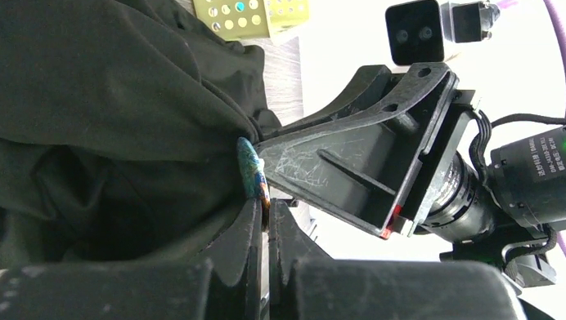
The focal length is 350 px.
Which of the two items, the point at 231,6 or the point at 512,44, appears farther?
the point at 512,44

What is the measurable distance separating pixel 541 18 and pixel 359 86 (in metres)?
0.652

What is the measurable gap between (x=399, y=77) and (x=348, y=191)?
0.094 m

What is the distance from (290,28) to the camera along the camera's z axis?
463 mm

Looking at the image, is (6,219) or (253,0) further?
(253,0)

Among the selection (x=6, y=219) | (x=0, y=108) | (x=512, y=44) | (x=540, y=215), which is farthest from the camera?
(x=512, y=44)

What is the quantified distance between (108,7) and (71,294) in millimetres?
157

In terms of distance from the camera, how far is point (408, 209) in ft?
0.627

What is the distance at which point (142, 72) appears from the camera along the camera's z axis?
15.0cm

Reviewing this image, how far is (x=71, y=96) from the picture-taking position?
0.496 ft

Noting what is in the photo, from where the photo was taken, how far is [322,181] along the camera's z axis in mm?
176

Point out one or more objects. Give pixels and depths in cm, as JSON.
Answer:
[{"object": "garment", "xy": [87, 102], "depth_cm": 15.2}]

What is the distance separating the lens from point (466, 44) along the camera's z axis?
0.722 feet

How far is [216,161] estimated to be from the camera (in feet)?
0.558

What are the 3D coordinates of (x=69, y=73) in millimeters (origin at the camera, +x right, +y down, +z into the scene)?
(-93, -38, 149)

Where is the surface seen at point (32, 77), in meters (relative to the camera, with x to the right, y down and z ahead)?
(-0.109, -0.036, 0.149)

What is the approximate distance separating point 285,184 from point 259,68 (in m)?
0.329

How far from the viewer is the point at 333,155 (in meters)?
0.176
